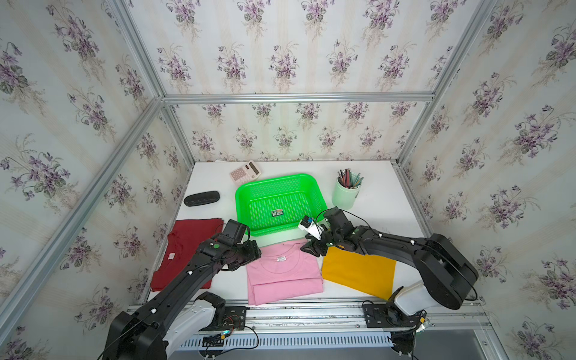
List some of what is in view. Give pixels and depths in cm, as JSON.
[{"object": "black oval case", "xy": [203, 197], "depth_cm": 103.7}]
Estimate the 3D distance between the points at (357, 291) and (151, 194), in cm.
91.1
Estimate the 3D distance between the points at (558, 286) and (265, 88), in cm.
112.2
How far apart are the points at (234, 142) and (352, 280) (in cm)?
86.6
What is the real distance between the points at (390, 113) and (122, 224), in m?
1.214
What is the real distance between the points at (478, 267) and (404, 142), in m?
0.653
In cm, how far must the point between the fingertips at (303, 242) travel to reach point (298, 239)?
7.0
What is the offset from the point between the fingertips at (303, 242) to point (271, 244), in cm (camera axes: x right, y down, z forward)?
-12.9, 2.3, 5.9
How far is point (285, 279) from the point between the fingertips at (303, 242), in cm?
14.8
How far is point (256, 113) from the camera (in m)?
1.060
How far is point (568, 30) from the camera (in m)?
0.549
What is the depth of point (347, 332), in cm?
72.9
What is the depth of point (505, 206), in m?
0.702
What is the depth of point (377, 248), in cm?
58.7
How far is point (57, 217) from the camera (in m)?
0.552
